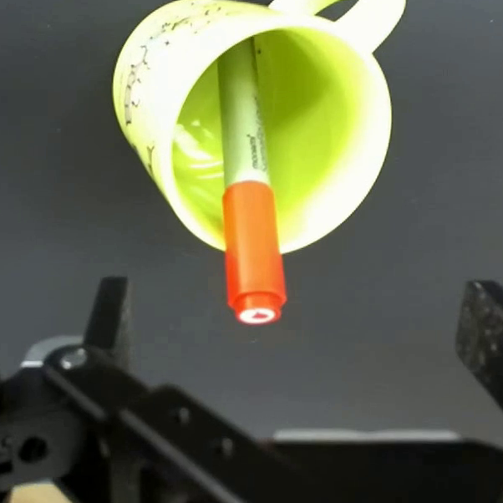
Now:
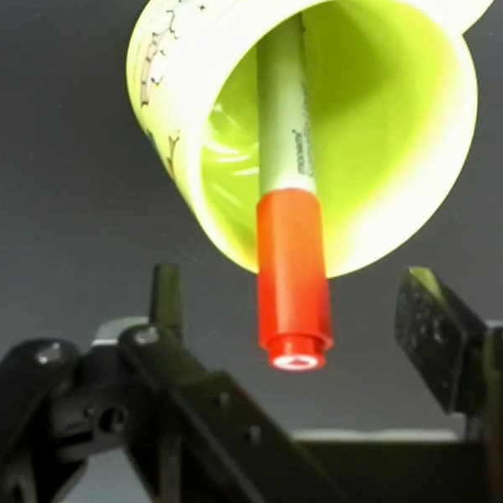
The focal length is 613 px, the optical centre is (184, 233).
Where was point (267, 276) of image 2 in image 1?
[232, 251]
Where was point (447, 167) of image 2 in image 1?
[373, 157]
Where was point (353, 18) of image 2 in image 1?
[293, 42]
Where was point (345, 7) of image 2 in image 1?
[284, 33]
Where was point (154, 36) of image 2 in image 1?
[132, 67]
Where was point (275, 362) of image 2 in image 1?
[241, 317]
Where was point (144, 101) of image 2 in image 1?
[128, 120]
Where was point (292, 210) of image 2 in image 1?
[249, 198]
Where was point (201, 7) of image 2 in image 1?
[166, 43]
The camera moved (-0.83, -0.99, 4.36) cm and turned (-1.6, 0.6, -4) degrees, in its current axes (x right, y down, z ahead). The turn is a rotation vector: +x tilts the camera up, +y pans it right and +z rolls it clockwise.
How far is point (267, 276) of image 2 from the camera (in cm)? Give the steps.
Match in image 1: (232, 251)
Lens distortion: small
With the camera's turn undone = (232, 251) rotated by (1.6, -0.6, 4) degrees = (225, 237)
Parallax in x = 225 - 267 = -42 px
Pixels from centre = 225 - 184 = 41 px
Depth = (focal length × move right - pixels from centre × move ahead) / parallax = (613 × (-0.83) - 41 × 4.36) / (-42) = (-508.79 - 178.76) / (-42) = -687.55 / (-42) = 16.4 cm
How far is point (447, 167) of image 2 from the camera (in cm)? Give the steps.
Match in image 1: (373, 157)
Lens distortion: small
With the camera's turn undone = (373, 157) rotated by (1.6, -0.6, 4) degrees = (372, 153)
Parallax in x = 372 - 447 = -75 px
Pixels from centre = 372 - 184 = 188 px
Depth = (focal length × move right - pixels from centre × move ahead) / parallax = (613 × (-0.83) - 188 × 4.36) / (-75) = (-508.79 - 819.68) / (-75) = -1328.47 / (-75) = 17.7 cm
